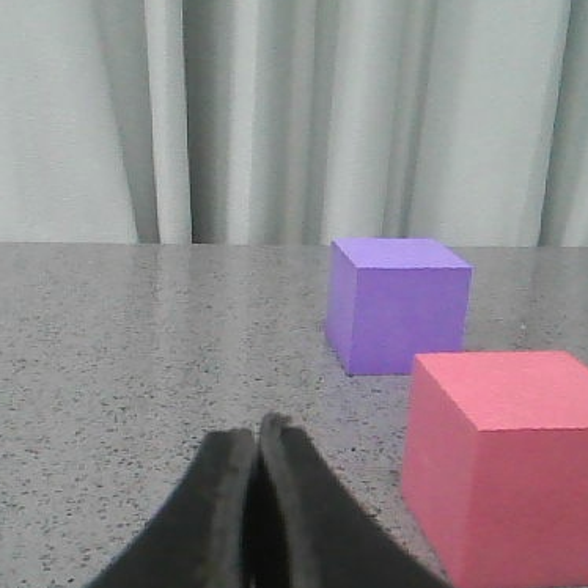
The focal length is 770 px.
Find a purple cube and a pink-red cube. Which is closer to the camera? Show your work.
Purple cube: at (396, 288), depth ≈ 39.2 cm
Pink-red cube: at (529, 467), depth ≈ 23.6 cm
Compare the depths: 23.6 < 39.2
Closer: pink-red cube
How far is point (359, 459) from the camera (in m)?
0.324
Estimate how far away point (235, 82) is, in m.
0.625
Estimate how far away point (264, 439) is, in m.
0.115
